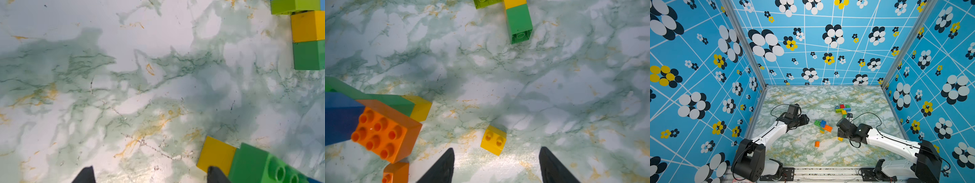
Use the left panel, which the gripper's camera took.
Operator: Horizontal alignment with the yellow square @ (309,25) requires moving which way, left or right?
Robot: right
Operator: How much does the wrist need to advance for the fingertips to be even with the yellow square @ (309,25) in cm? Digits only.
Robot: 21.7
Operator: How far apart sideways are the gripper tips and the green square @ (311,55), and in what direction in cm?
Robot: 23.1 right
